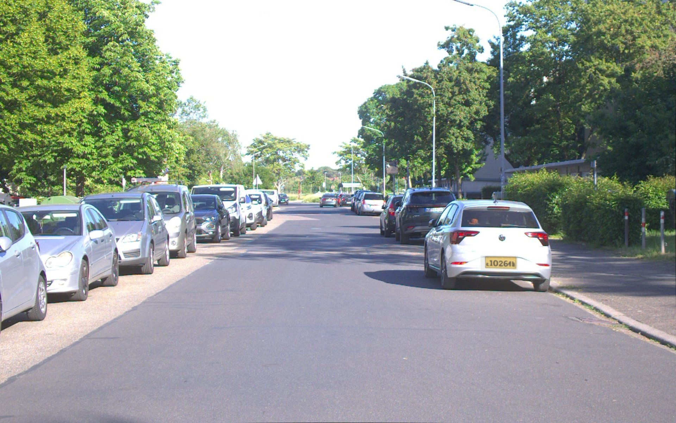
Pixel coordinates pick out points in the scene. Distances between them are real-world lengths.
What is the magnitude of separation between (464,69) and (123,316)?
6504 centimetres

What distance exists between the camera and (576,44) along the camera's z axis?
253 feet

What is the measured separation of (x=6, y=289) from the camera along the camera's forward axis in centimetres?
1281

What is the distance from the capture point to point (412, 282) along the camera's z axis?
20505 millimetres

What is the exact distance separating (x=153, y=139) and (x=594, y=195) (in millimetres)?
22280

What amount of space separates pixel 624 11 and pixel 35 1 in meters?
40.5

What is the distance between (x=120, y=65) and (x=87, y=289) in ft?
108

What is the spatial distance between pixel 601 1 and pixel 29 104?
47.2 meters

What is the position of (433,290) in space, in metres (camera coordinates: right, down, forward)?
(1.54, 1.31, 19.03)

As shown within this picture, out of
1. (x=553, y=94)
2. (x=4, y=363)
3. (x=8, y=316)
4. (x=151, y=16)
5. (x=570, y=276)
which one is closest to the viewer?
(x=4, y=363)

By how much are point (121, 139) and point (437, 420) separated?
137ft

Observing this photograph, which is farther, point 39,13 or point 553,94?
point 553,94

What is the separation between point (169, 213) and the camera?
25.5 meters

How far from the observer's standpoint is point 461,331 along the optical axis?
44.6ft

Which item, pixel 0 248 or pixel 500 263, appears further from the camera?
pixel 500 263

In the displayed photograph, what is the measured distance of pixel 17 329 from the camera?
13959mm

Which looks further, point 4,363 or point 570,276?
point 570,276

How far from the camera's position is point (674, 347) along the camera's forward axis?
12.9m

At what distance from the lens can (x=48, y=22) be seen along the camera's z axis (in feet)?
134

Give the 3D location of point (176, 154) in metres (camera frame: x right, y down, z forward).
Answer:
(-6.44, -2.12, 48.96)

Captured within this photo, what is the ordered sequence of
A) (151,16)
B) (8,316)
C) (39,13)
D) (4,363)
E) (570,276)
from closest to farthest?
(4,363) < (8,316) < (570,276) < (39,13) < (151,16)

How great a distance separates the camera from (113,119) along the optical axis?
161 ft

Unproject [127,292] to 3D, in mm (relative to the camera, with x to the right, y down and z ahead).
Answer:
(-3272, 1326, 18936)
